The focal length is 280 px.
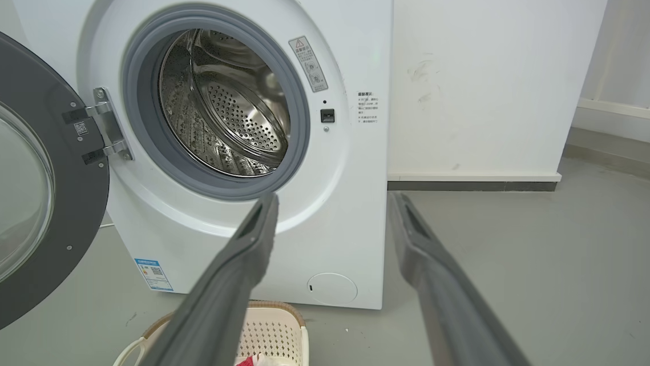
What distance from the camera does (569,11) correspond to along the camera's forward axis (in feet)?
2.557

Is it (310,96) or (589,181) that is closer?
(310,96)

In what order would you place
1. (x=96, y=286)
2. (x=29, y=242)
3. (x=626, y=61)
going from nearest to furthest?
(x=29, y=242), (x=96, y=286), (x=626, y=61)

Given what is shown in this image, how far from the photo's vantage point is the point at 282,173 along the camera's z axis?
521 mm

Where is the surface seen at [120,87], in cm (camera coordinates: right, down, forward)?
(-36.4, -16.9, 49.8)

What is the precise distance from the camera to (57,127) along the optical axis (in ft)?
1.446

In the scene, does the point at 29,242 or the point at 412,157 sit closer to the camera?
the point at 29,242

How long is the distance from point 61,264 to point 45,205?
10.7 centimetres

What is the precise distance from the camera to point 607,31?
1.124m

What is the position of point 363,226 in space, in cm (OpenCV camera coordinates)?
(7.1, 8.3, 53.4)

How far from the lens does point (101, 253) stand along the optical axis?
3.143 feet

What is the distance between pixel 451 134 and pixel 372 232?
64.7 centimetres

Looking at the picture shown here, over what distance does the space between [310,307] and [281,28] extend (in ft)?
1.990

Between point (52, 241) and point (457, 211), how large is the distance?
3.492 ft

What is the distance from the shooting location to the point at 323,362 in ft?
1.913

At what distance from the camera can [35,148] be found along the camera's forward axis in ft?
1.360

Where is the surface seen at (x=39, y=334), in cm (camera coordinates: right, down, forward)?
(-73.2, 38.8, 68.7)

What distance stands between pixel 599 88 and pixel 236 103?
157.6 cm

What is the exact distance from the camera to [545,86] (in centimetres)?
88.5

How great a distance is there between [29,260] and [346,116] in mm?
542

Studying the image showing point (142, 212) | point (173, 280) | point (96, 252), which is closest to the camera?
point (142, 212)

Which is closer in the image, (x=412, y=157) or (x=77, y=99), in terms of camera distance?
(x=77, y=99)

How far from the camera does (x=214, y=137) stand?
33.63 inches
